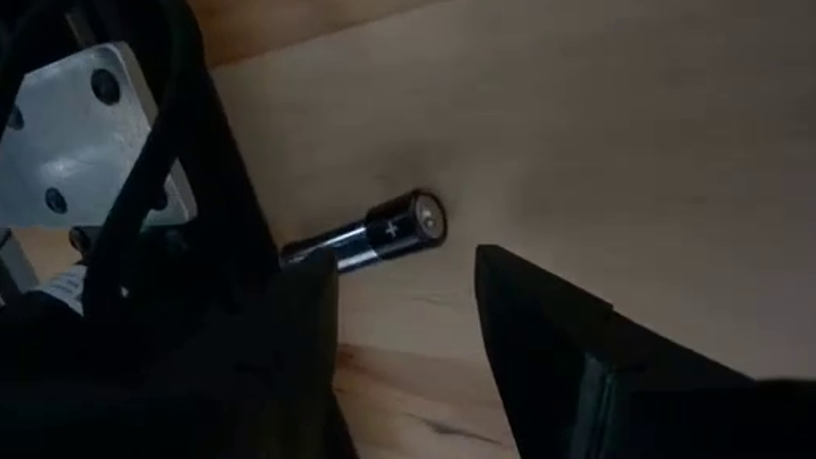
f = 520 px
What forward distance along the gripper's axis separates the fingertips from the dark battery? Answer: approx. 1.6 centimetres
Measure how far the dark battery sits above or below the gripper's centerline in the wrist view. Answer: up: 0.1 centimetres
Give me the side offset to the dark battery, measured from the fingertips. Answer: left: 0.6 centimetres
